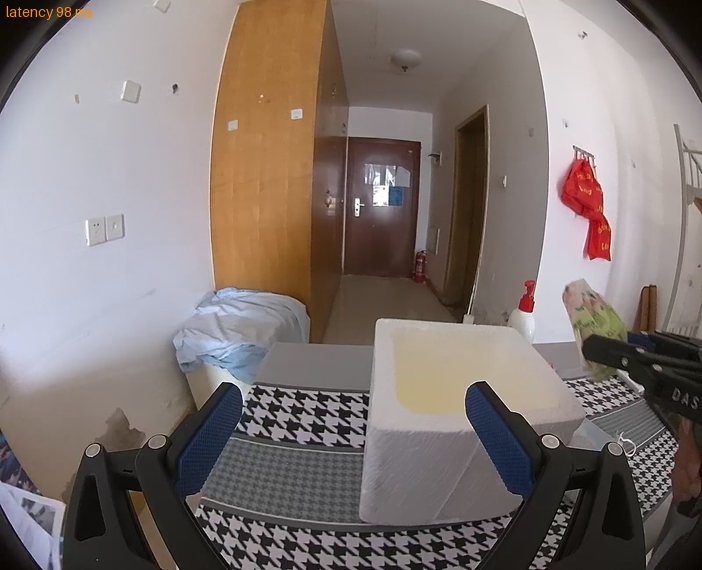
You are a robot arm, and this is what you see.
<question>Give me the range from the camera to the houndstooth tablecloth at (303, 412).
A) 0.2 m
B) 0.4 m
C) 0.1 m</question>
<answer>B</answer>
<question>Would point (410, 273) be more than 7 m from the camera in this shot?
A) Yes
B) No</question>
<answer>B</answer>
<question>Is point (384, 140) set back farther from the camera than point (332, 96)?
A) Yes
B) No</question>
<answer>A</answer>
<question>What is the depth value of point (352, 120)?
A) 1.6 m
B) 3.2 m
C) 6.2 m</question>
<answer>B</answer>
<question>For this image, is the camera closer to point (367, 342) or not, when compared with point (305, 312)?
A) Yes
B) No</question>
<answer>B</answer>
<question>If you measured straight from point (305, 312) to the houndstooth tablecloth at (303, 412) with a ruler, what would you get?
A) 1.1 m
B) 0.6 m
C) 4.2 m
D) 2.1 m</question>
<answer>A</answer>
